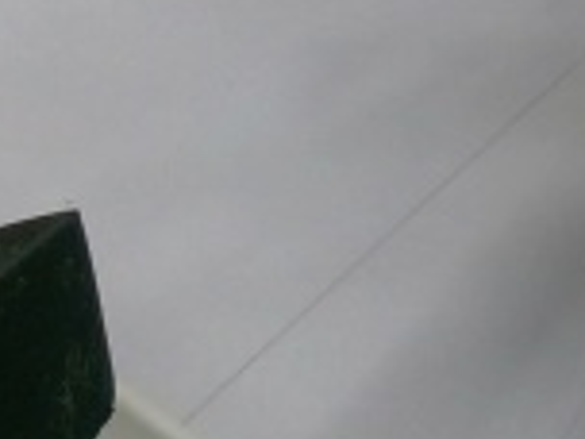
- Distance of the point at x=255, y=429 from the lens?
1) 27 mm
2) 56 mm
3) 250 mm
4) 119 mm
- 3
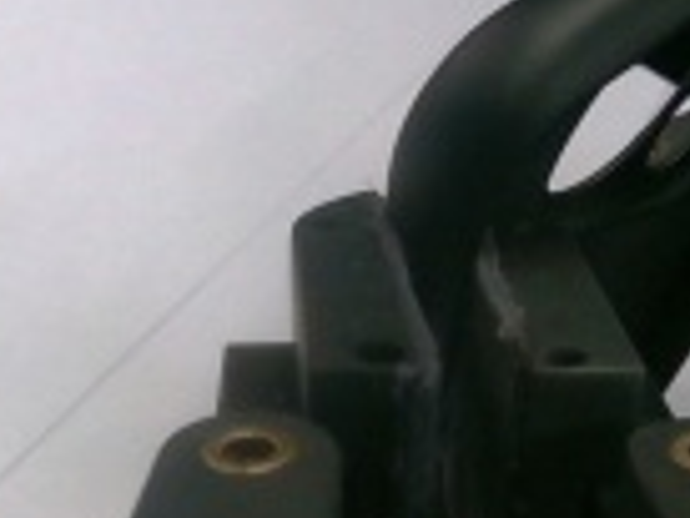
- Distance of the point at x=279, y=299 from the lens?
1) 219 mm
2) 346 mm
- 2
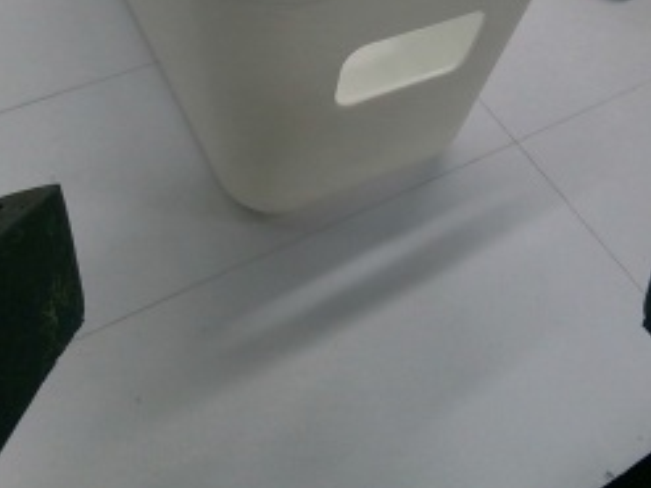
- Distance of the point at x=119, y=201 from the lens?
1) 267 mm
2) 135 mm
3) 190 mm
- 3
